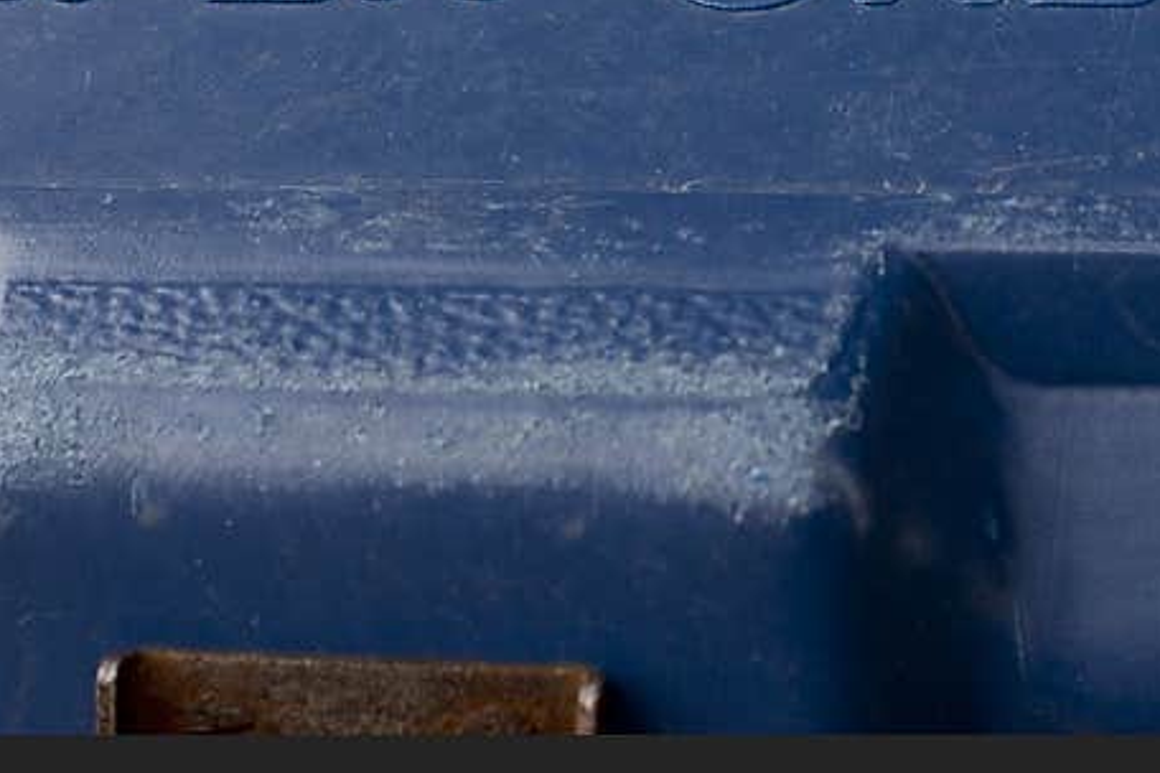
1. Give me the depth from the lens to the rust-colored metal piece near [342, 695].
About 62.6 cm.
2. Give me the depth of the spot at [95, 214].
About 65.6 cm.
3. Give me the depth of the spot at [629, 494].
About 62.0 cm.
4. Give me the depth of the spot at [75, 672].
About 63.6 cm.
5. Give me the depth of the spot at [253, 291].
About 64.3 cm.
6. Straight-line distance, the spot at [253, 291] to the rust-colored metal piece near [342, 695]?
About 5.8 cm.
